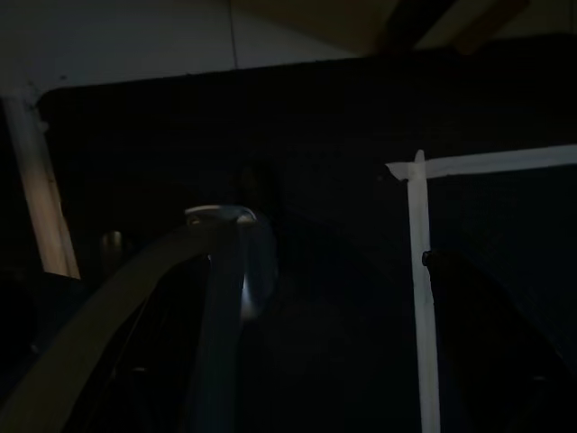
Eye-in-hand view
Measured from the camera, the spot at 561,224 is 61.8 cm away.
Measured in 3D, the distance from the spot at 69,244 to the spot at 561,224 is 86.5 cm.
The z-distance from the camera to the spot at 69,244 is 62.9 cm.
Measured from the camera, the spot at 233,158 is 60.5 cm away.
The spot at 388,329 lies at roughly 63.8 cm from the camera.
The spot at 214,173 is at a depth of 60.7 cm.
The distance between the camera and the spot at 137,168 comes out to 60.8 cm.
